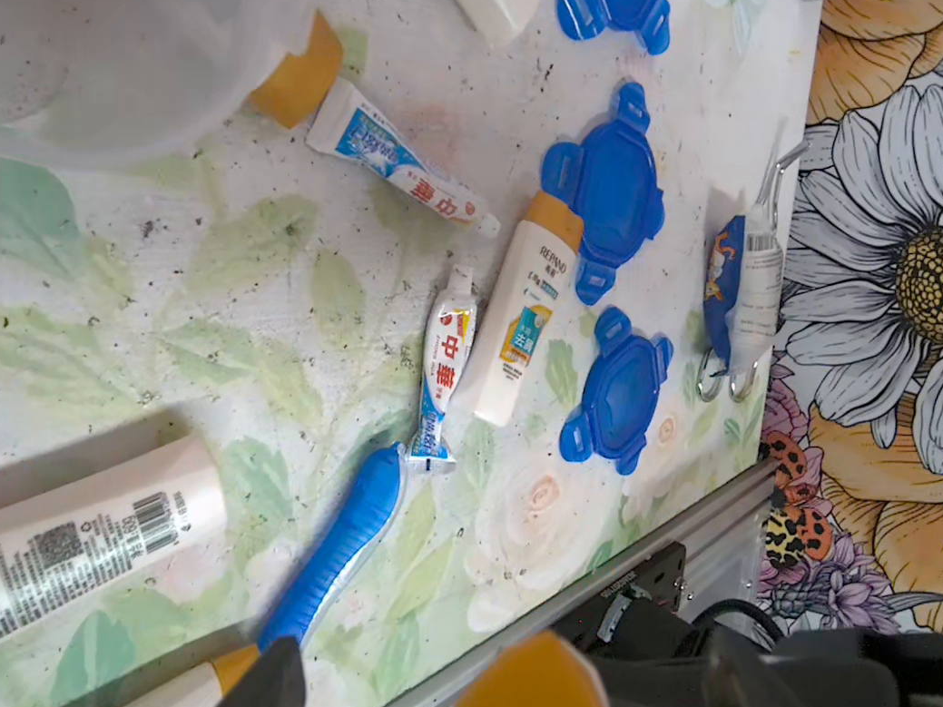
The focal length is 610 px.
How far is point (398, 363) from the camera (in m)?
0.295
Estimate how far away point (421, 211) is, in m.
0.287
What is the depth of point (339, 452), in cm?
28.0
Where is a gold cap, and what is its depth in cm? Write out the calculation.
Location: (299, 83)
Edges: (270, 117), (336, 36)
Span in the image = √((336 - 270)² + (117 - 36)²) = 104 px
Real span ≈ 3.8 cm
Distance from the camera = focal length × real span / span in the image = 610 × 3.8 / 104 = 22.3 cm
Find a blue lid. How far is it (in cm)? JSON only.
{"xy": [619, 401], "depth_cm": 42.7}
